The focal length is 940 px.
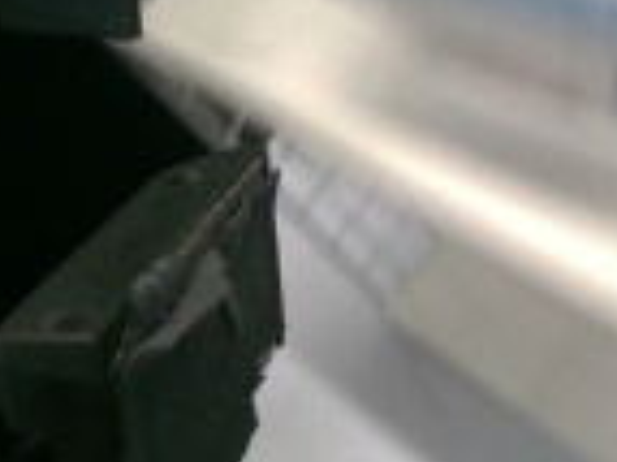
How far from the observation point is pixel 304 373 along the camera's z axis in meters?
0.484

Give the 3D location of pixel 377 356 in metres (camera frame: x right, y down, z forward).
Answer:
(0.035, 0.060, 0.464)

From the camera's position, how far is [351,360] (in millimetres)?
471

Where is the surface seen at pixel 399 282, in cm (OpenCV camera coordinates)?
(4.7, 2.6, 47.7)

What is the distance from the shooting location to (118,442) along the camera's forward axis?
0.074 meters

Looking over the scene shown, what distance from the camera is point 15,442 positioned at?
0.247ft

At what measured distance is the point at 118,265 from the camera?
0.264 feet

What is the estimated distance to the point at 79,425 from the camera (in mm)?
74

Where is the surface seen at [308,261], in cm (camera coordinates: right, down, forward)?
(0.3, 1.6, 52.8)

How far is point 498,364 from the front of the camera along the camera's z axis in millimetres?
416

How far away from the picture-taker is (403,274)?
1.577ft

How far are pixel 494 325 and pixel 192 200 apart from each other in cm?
35.4

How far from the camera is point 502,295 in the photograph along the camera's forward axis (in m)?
0.434
